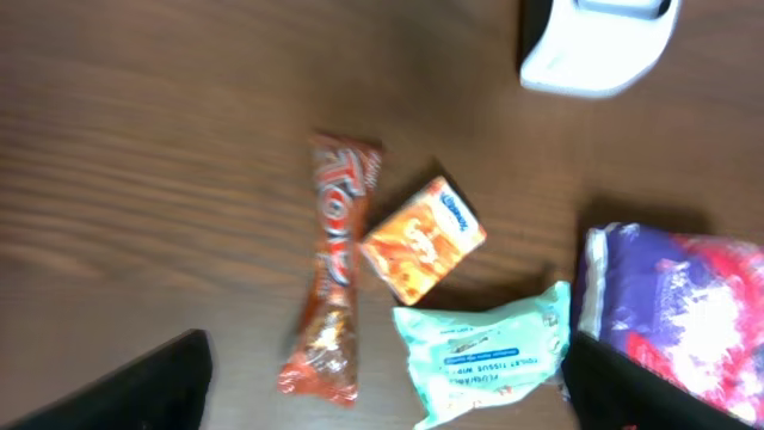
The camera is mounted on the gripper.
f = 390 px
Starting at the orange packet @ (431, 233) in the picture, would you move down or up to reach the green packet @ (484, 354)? down
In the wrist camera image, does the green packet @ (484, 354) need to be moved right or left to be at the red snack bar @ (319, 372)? left
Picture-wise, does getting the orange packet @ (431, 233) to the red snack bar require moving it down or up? down
